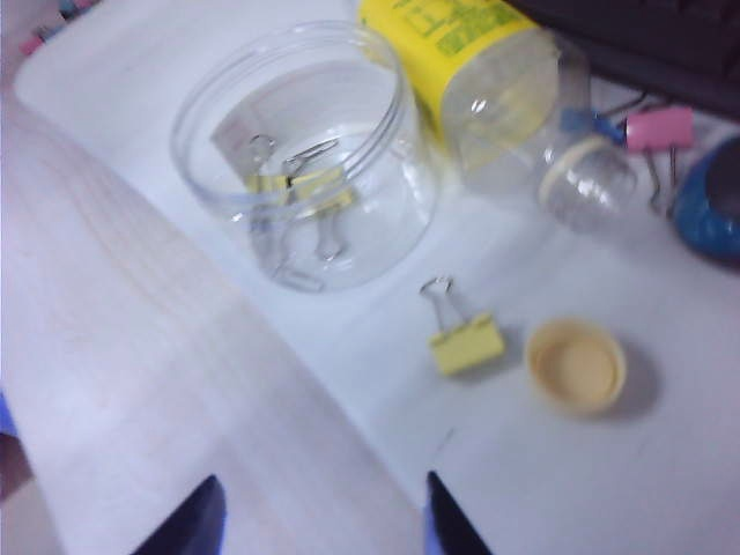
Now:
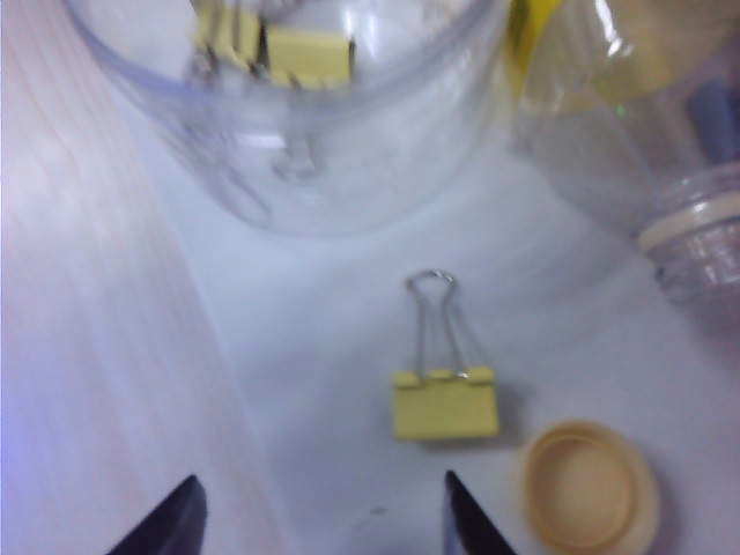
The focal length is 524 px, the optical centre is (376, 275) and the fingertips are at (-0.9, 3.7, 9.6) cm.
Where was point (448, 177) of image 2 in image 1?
[427, 223]
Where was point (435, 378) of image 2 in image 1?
[453, 330]
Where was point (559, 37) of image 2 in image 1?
[445, 113]
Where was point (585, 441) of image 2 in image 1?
[566, 337]
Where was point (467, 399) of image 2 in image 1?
[478, 335]
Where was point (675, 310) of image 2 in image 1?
[590, 240]
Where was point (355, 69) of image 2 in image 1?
[343, 173]
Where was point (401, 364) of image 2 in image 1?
[431, 334]
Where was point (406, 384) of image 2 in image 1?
[436, 339]
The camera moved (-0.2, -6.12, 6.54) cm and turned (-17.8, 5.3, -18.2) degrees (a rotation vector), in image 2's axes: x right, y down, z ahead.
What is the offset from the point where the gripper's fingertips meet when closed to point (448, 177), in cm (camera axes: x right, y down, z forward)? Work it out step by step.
In image 1: (427, 223)
Lens distortion: small
With the camera's turn undone = (427, 223) rotated by (17.8, -5.3, 18.2) degrees = (423, 64)
Disparity in y = 64 - 177 = -113 px
Pixels from centre = 64 - 275 = -211 px
Depth = (focal length * move down - pixels from centre * move ahead) / disparity = (524 * (-6.12) - (-211) * 6.54) / (-113) = (-3206.88 - (-1379.94)) / (-113) = -1826.94 / (-113) = 16.2 cm
Right of the camera = (x - centre x) * depth / focal length = (448 - 376) * 16.2 / 524 = 2.2 cm
Down from the camera = (y - centre y) * depth / focal length = (177 - 275) * 16.2 / 524 = -3.0 cm
Offset = (right, down, depth) - fingertips = (2.2, -3.0, 16.2) - (-0.9, 3.7, 9.6) = (3.1, -6.7, 6.6) cm
Would the fingertips close on that exact spot? no
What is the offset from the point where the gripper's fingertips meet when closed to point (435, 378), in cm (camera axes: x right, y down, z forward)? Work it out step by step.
In image 1: (453, 330)
Lens distortion: small
With the camera's turn undone = (453, 330) rotated by (17.8, -5.3, 18.2) degrees = (410, 182)
Disparity in y = 182 - 378 = -196 px
Pixels from centre = 182 - 275 = -93 px
Depth = (focal length * move down - pixels from centre * move ahead) / disparity = (524 * (-6.12) - (-93) * 6.54) / (-196) = (-3206.88 - (-608.22)) / (-196) = -2598.66 / (-196) = 13.3 cm
Right of the camera = (x - centre x) * depth / focal length = (435 - 376) * 13.3 / 524 = 1.5 cm
Down from the camera = (y - centre y) * depth / focal length = (378 - 275) * 13.3 / 524 = 2.6 cm
Offset = (right, down, depth) - fingertips = (1.5, 2.6, 13.3) - (-0.9, 3.7, 9.6) = (2.4, -1.1, 3.7) cm
Would the fingertips close on that exact spot? no
